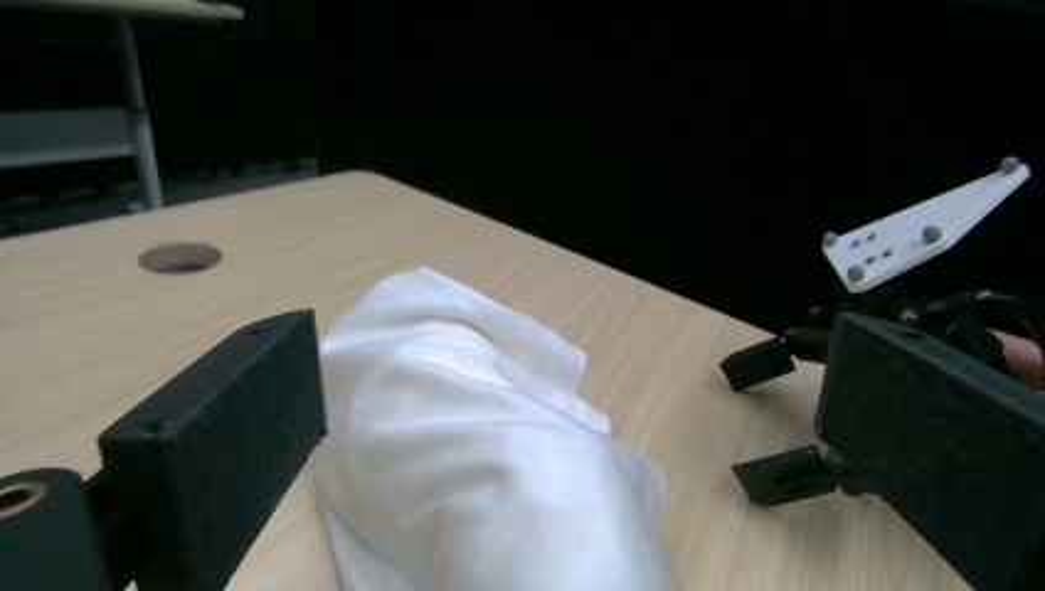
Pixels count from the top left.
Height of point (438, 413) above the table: 6.9 cm
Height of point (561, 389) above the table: 4.6 cm
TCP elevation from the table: 13.8 cm
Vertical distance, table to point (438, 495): 6.2 cm
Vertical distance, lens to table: 19.8 cm
